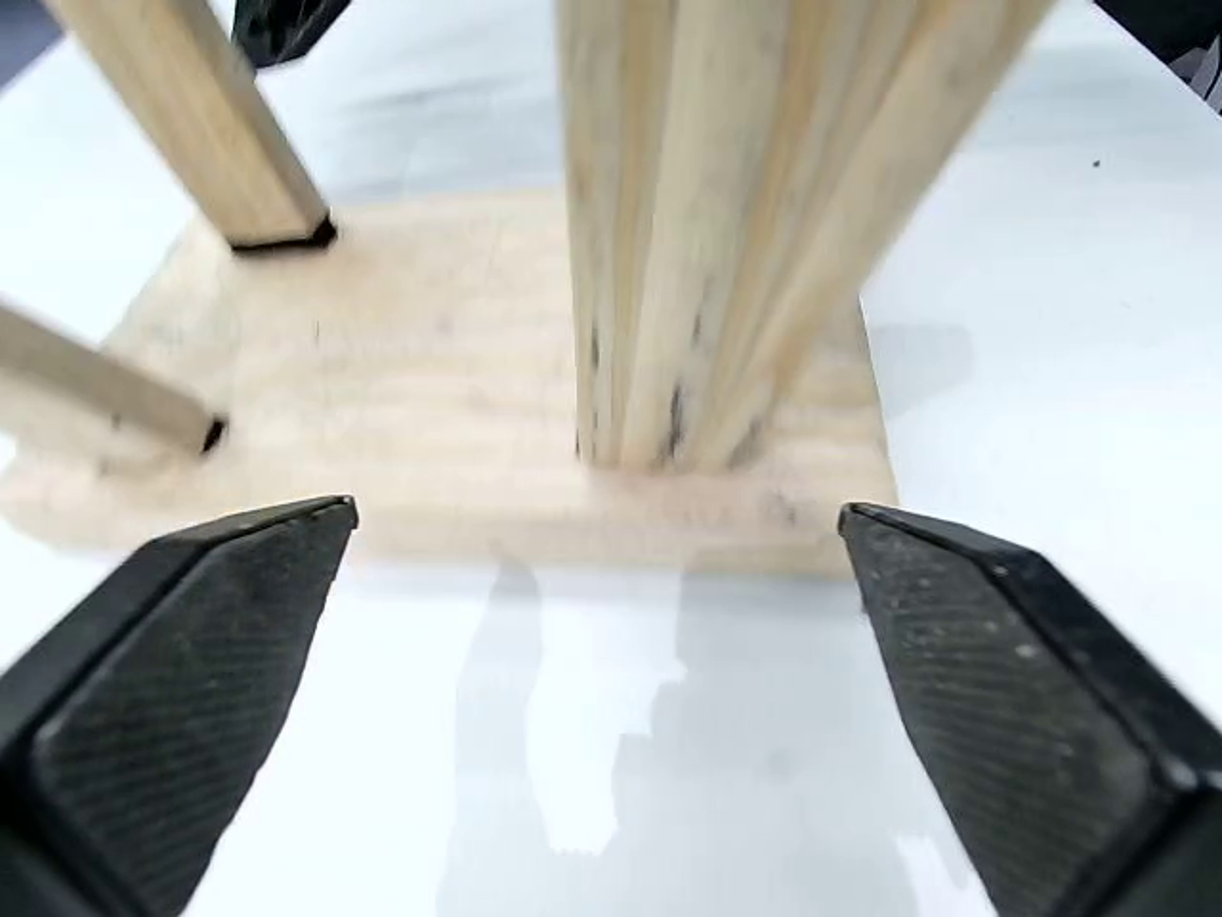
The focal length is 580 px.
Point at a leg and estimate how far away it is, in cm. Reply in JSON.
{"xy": [163, 52], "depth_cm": 14.9}
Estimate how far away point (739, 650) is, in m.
0.132
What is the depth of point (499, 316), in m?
0.175
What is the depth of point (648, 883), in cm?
11.2
